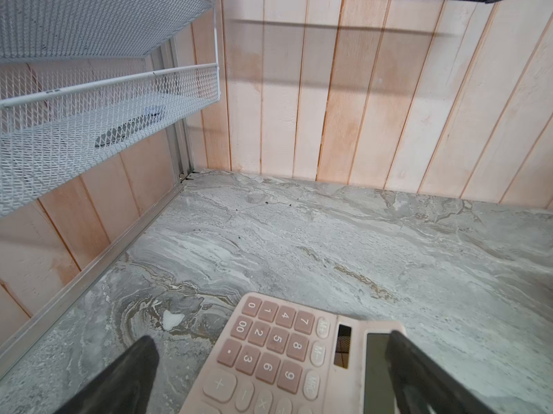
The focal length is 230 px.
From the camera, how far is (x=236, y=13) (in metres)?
0.37

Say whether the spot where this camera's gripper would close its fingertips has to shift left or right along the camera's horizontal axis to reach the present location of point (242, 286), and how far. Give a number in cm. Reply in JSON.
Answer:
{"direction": "left", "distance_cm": 3.5}

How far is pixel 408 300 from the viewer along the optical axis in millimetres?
248

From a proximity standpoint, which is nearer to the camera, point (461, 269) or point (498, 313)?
point (498, 313)

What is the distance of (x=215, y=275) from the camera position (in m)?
0.26

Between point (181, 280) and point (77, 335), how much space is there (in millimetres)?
96

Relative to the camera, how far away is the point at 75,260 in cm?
27.9

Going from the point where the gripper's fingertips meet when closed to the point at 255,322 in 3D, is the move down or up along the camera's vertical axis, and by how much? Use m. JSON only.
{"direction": "down", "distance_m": 0.041}

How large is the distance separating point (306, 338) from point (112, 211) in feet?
1.01

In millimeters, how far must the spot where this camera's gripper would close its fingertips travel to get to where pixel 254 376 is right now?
88

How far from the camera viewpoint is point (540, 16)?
1.085ft

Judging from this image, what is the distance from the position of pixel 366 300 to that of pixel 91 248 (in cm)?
34.5

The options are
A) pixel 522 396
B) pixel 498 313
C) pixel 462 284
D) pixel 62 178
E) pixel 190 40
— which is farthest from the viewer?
pixel 190 40

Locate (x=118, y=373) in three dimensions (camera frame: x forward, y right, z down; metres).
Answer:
(0.070, -0.049, 0.049)

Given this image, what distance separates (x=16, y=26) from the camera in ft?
0.60

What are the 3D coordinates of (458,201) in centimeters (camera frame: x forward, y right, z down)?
(40.5, 31.0, -0.8)

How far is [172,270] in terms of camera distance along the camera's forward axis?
266 millimetres

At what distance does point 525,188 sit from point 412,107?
0.26 m

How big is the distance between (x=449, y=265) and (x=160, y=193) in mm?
441

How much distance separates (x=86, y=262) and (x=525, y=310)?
50.1cm

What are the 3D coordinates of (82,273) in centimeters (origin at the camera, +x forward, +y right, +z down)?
(26.2, -22.5, 7.2)

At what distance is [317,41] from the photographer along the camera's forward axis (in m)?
0.37

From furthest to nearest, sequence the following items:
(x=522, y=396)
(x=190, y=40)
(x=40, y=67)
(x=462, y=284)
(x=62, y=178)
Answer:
1. (x=190, y=40)
2. (x=462, y=284)
3. (x=40, y=67)
4. (x=522, y=396)
5. (x=62, y=178)

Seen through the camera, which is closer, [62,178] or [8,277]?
[62,178]

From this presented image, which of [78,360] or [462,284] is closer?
[78,360]

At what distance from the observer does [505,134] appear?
0.40 metres

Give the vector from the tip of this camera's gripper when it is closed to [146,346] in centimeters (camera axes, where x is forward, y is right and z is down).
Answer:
(-1.1, -4.6, -0.4)
